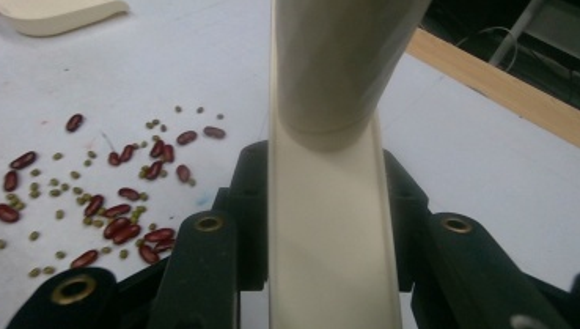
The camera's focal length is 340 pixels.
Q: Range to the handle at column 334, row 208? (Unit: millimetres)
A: Somewhere near 80 mm.
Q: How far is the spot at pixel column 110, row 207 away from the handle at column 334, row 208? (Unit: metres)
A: Roughly 0.183 m.
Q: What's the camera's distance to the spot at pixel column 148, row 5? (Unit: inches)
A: The spot at pixel column 148, row 5 sits about 14.2 in away.
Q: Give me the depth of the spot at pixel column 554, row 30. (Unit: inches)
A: Approximately 50.5 in.
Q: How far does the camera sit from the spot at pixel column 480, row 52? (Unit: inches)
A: Maybe 60.4 in.
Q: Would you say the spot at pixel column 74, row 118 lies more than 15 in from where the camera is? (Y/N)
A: N
